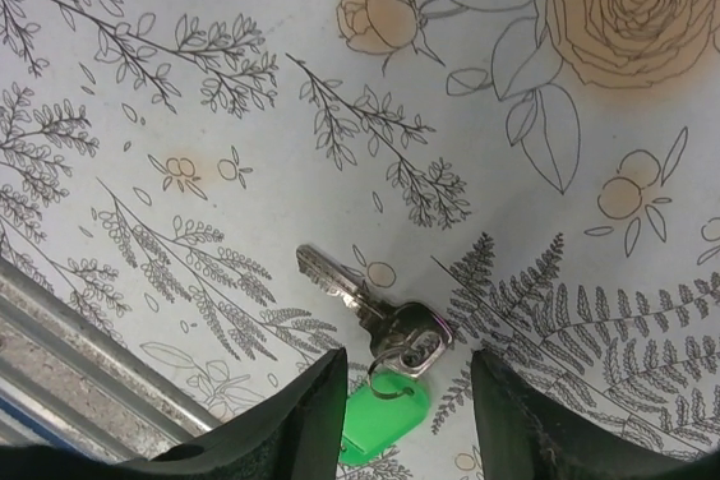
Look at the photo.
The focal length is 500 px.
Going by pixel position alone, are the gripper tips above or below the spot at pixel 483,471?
above
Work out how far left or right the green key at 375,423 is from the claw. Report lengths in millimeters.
12 mm to the left
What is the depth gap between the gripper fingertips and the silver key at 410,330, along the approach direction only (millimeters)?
7 mm
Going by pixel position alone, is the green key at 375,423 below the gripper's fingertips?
yes
